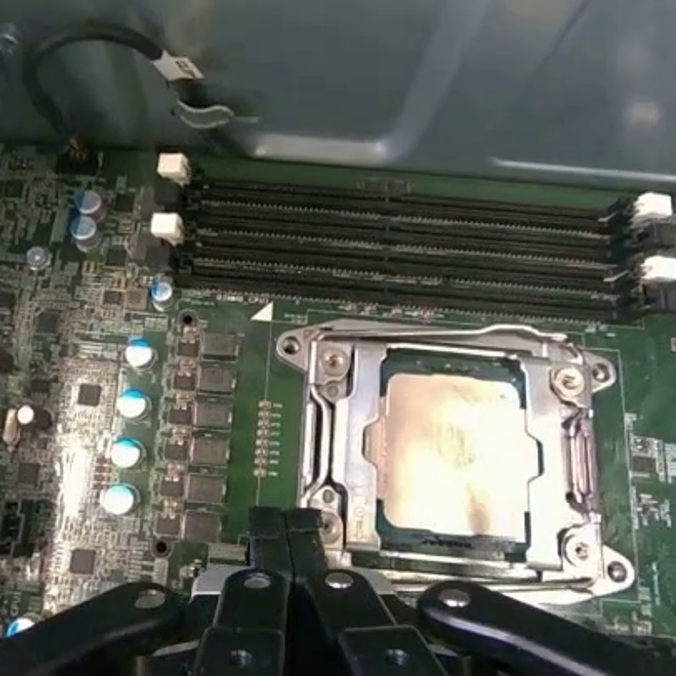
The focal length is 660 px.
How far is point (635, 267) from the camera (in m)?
0.20
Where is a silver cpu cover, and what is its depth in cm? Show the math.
Pixel: (462, 467)
Endpoints: (301, 457), (594, 466)
Size in pixels = sqrt((594 - 301)**2 + (466 - 457)**2) = 293 px
Physical size ~ 8.3 cm
Distance from the camera = focal length * physical size / size in pixels = 660 * 8.3 / 293 = 18.7 cm
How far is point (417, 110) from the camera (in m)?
0.19
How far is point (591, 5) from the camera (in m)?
0.15
